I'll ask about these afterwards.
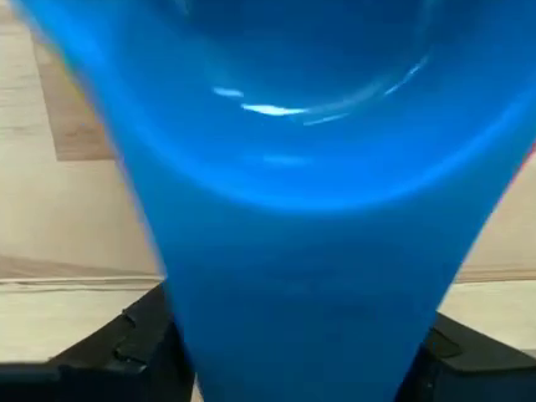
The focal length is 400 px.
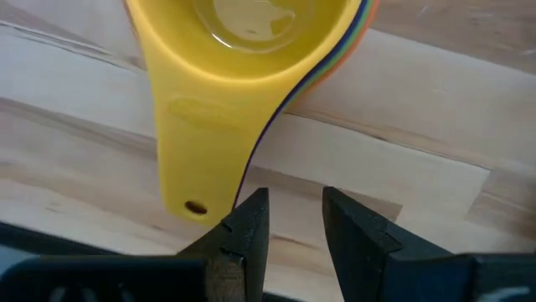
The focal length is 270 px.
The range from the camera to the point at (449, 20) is thirteen centimetres.
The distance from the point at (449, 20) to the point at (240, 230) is fourteen centimetres.
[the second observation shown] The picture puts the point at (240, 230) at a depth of seven centimetres.
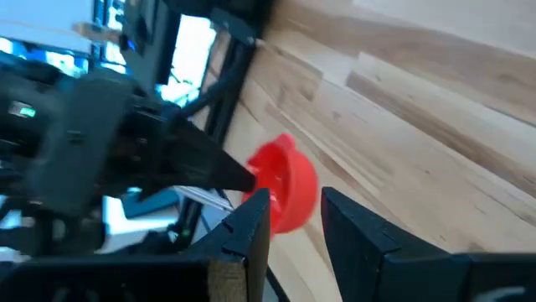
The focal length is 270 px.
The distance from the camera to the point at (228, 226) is seven centimetres.
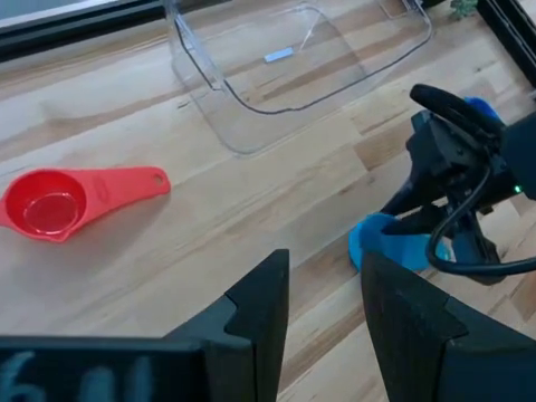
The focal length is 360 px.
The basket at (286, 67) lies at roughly forty-five centimetres from the camera.
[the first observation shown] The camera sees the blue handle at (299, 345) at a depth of seven centimetres.
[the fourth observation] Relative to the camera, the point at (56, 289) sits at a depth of thirty-two centimetres.
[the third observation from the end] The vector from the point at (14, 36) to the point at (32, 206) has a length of eleven centimetres.
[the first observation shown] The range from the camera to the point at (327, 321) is six centimetres.
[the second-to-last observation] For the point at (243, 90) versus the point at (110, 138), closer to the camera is the point at (110, 138).
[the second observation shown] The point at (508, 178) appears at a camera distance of sixteen centimetres.
